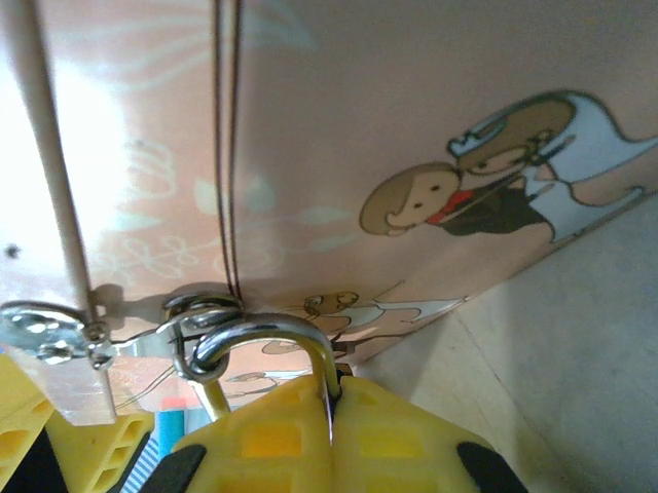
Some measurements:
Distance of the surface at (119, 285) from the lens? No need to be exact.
about 7 centimetres
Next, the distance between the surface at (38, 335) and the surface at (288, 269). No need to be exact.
about 5 centimetres
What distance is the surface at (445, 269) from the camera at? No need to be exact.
about 8 centimetres
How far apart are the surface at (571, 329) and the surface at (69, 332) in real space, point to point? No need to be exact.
about 9 centimetres
